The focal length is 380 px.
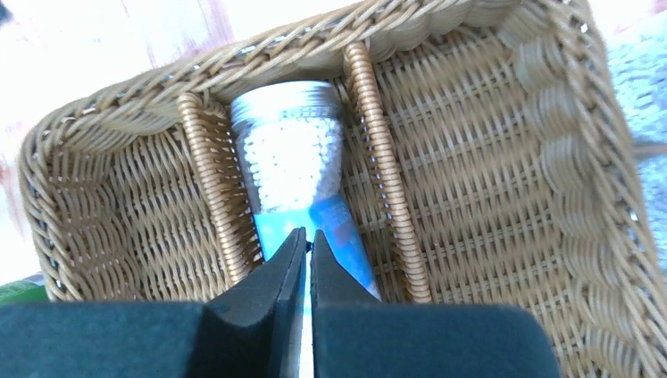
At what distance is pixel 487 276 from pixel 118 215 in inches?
9.43

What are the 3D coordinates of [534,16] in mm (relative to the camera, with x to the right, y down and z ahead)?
(94, -81, 180)

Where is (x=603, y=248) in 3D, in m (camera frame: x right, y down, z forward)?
(0.130, 0.029, 0.187)

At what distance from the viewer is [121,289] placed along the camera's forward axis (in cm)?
23.8

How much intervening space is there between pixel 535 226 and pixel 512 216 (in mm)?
13

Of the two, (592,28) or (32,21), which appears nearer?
(592,28)

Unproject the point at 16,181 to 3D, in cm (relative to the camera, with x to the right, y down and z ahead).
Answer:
(-23.1, -0.5, 27.0)

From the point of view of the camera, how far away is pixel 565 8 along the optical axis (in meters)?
0.167

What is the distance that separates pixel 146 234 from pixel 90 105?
9.4cm

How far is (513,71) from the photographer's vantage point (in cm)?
21.8

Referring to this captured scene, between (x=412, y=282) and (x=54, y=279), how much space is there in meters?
0.192

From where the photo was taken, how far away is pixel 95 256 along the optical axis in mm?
227

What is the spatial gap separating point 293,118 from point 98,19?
18.1 centimetres

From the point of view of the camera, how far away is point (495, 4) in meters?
0.179

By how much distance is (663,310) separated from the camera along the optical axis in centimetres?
17.1

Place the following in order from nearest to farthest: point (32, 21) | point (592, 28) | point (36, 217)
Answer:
point (592, 28), point (36, 217), point (32, 21)

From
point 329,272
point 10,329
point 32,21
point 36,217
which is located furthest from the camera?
point 32,21

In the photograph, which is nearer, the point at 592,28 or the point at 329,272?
the point at 329,272

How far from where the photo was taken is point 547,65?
187 mm

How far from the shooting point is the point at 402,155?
0.231m

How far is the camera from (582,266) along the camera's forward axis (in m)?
0.206

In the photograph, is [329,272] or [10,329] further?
[329,272]
